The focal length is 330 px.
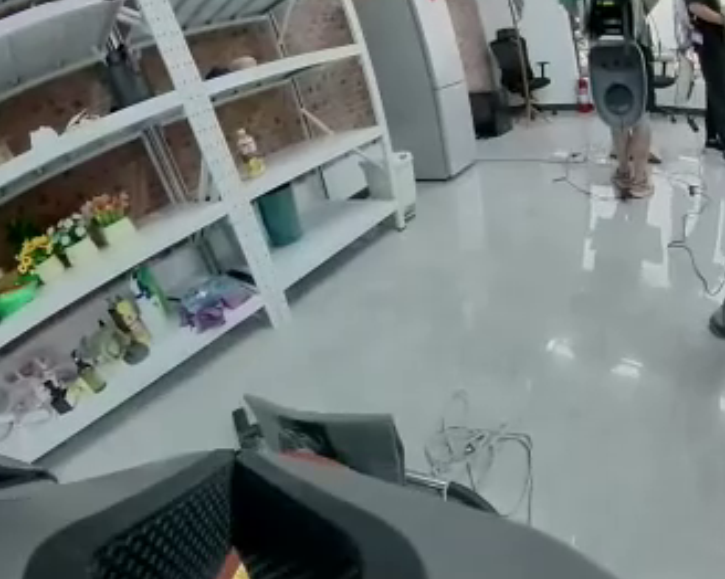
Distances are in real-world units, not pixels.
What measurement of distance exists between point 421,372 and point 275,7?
2.068 m

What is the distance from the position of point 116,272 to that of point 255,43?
5.425ft

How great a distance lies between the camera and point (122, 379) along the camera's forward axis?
0.959 m

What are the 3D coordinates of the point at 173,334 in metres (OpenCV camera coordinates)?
(-0.733, 0.181, 1.164)

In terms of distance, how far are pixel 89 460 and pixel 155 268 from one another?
98.6cm

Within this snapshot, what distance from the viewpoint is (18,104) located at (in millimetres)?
832

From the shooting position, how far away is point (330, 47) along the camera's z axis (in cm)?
214.3

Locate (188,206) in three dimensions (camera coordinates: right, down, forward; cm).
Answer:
(-68.7, -35.4, 121.9)

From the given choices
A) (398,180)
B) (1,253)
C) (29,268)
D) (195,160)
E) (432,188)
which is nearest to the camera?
(29,268)

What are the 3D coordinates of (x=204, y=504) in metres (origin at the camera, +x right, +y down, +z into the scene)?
(-0.042, 0.065, 0.080)

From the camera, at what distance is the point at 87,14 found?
635mm

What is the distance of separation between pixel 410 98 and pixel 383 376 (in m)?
2.065

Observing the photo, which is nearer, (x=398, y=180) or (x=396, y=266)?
(x=396, y=266)

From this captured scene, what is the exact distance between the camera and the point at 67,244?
851 millimetres

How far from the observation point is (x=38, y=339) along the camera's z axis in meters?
1.053

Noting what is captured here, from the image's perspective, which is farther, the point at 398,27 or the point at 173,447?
the point at 398,27

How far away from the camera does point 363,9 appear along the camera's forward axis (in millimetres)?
2067

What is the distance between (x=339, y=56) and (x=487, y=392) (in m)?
1.460

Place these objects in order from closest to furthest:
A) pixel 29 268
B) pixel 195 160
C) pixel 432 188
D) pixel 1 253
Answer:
1. pixel 29 268
2. pixel 1 253
3. pixel 195 160
4. pixel 432 188

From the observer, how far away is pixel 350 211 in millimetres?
1928

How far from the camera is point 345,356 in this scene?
3.922ft

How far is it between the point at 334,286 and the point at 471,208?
102.9 cm
